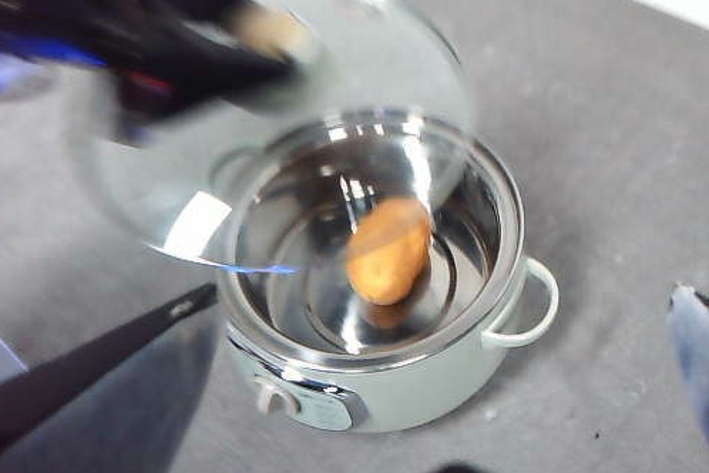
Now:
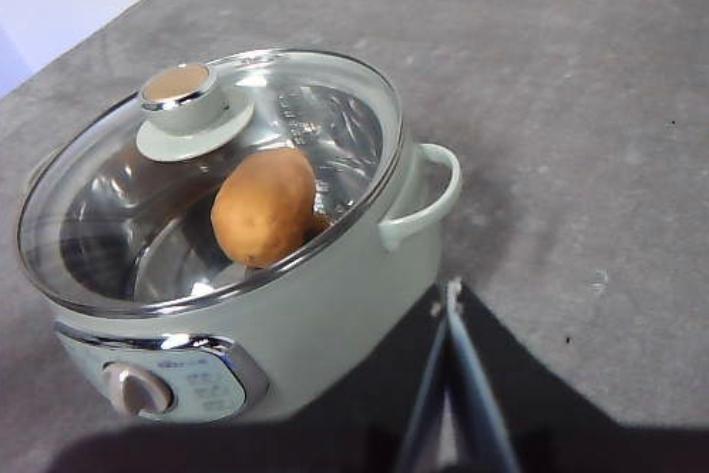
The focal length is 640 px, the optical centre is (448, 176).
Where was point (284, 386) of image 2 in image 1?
[379, 421]
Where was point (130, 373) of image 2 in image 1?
[275, 391]
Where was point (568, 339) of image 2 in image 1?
[597, 435]
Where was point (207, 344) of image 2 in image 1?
[335, 391]
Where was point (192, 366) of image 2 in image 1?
[321, 401]
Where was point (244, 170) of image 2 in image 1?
[380, 217]
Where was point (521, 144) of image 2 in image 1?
[608, 225]
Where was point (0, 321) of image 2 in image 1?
[148, 247]
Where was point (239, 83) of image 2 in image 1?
[392, 139]
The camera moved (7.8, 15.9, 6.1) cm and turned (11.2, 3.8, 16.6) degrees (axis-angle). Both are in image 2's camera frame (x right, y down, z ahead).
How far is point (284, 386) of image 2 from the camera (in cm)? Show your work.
Same point in image 1: (379, 421)
Lens distortion: small
Corrected for the turn = (379, 421) rotated by (-11.2, -3.8, -16.6) degrees = (427, 596)
Shift in y = 596 - 386 = 210 px
Pixels from centre = 596 - 176 = 420 px
Depth = (focal length × move down - pixels from centre × move ahead) / shift = (640 × 15.9 - 420 × 6.1) / 210 = (10176 - 2562) / 210 = 7614 / 210 = 36.3 cm
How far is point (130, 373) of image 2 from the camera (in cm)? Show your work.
Same point in image 1: (275, 391)
Lens distortion: small
Corrected for the turn = (275, 391) rotated by (-11.2, -3.8, -16.6) degrees = (306, 600)
Shift in y = 600 - 373 = 227 px
Pixels from centre = 600 - 176 = 424 px
Depth = (focal length × move down - pixels from centre × move ahead) / shift = (640 × 15.9 - 424 × 6.1) / 227 = (10176 - 2586.4) / 227 = 7589.6 / 227 = 33.4 cm
